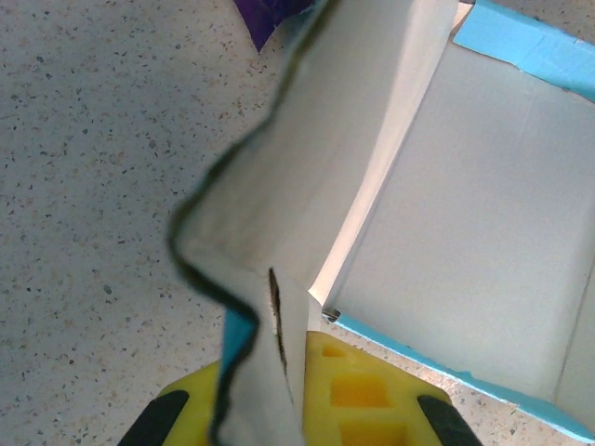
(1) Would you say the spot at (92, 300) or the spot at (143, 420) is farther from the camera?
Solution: I think the spot at (92, 300).
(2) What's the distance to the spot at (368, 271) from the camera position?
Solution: It's roughly 205 millimetres from the lens.
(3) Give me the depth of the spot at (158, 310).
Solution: Its depth is about 197 millimetres.
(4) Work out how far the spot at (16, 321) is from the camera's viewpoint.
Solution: Close to 191 millimetres.
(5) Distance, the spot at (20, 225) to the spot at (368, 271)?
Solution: I'd say 195 millimetres.
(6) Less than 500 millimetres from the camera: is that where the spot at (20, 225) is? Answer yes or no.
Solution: yes
